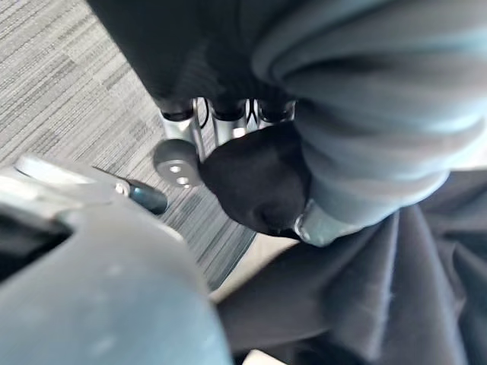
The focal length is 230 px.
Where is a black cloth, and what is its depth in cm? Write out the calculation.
Pixel: (259, 183)
Edges: (244, 136), (273, 236)
Span in pixels = √((273 - 244)² + (236 - 136)²) = 104 px
True span ≈ 5.1 cm
Distance = focal length × true span / span in pixels = 230 × 5.1 / 104 = 11.3 cm
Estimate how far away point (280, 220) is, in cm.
11.0
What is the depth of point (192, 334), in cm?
7.5
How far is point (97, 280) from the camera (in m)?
0.072
